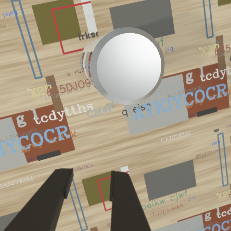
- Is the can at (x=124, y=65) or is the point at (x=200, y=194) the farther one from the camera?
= point at (x=200, y=194)
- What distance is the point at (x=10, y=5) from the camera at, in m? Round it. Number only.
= 0.26
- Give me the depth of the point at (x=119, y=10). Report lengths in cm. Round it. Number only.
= 29
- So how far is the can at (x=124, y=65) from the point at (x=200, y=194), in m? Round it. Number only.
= 0.28
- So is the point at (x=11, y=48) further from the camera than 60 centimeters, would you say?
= no
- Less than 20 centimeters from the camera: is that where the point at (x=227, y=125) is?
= no
